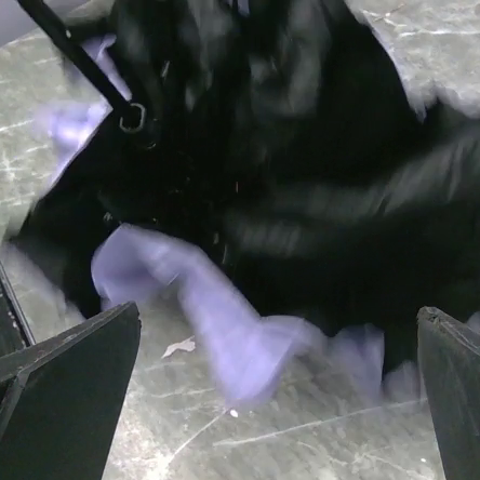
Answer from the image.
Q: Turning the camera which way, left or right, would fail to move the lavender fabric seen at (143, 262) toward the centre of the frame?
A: right
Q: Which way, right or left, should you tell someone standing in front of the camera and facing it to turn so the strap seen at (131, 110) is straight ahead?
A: right
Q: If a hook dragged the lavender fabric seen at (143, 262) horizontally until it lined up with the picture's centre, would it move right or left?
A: right
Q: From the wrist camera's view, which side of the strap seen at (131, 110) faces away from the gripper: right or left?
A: left
